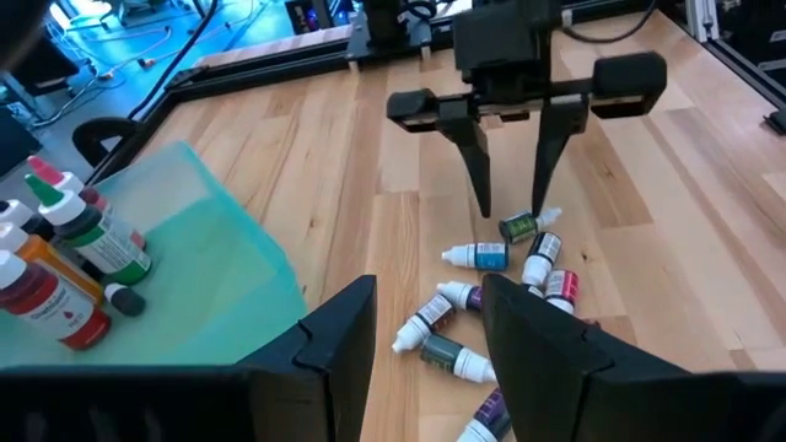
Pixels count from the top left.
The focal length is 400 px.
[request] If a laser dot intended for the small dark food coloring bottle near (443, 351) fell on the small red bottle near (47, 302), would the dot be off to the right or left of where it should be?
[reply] left
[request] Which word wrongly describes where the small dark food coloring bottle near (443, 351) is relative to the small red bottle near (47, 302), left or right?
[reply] left
